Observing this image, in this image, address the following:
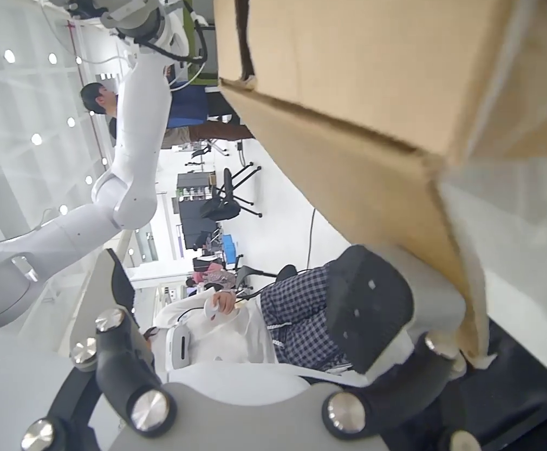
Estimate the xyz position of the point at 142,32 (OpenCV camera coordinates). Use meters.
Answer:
(-0.164, -0.242, 0.305)

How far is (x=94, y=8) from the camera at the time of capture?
9.47 inches

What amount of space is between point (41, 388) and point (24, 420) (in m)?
0.036

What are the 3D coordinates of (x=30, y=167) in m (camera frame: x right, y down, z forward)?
(-4.068, -0.983, 3.911)

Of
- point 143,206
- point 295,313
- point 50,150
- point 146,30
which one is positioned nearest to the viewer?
point 146,30

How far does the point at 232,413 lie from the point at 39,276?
56.4 cm

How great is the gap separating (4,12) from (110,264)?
20.045ft

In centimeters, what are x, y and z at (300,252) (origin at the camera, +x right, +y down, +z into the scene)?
(20.8, 22.4, 218.0)

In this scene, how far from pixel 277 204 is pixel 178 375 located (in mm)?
2278

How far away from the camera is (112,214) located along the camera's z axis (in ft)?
1.617

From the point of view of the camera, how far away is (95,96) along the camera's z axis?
5.211 feet

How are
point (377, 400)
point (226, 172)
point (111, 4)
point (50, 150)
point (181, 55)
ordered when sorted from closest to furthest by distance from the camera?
point (377, 400)
point (111, 4)
point (181, 55)
point (226, 172)
point (50, 150)

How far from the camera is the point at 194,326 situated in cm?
87.6

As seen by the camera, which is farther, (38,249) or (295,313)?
(295,313)

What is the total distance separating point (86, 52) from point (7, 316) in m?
6.828

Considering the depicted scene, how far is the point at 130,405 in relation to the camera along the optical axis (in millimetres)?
55

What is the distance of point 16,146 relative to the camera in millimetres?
3642

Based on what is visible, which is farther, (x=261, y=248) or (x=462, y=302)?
(x=261, y=248)

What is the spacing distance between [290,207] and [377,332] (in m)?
2.206

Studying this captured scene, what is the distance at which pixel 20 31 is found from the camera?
3.599 meters

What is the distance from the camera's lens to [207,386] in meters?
0.285

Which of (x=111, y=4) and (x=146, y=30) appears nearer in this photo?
(x=111, y=4)

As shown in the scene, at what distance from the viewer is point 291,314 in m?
0.890
